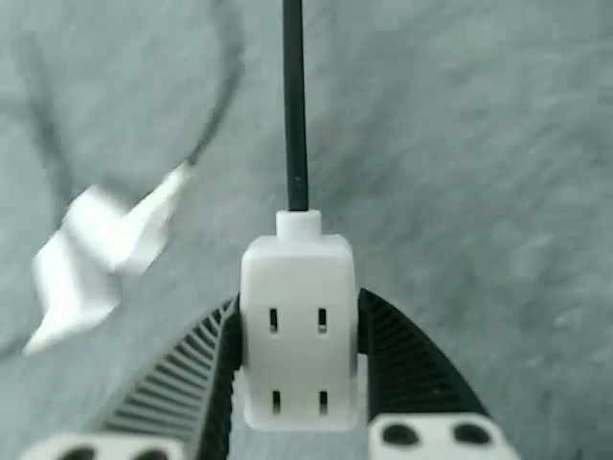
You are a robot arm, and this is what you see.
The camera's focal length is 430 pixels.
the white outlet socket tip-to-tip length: 60 mm.
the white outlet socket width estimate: 32 mm.
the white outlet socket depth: 116 mm.
